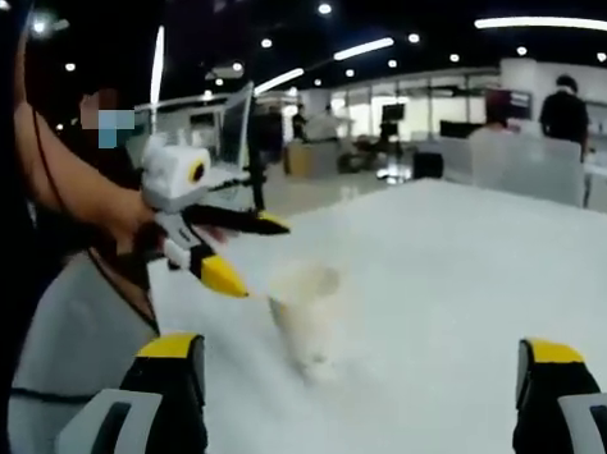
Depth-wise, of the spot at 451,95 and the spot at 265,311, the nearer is the spot at 265,311.
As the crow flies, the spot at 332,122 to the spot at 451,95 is 255.6 cm.
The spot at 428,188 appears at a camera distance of 100.8 cm.
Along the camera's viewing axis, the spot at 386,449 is 16.7 cm out.
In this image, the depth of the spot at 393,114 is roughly 440.7 cm.
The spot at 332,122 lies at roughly 542.7 cm from the camera.
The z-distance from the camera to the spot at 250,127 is 80.2 cm.
